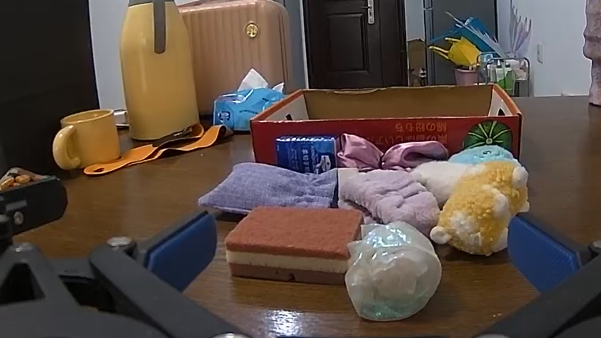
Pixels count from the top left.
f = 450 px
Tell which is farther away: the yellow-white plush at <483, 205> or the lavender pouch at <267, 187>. lavender pouch
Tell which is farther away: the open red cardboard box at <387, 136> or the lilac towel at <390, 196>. open red cardboard box
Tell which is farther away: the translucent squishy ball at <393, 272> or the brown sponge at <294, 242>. brown sponge
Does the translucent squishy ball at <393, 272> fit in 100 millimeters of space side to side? yes
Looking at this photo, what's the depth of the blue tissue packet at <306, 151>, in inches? 20.2
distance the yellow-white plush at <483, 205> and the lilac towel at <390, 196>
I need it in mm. 81
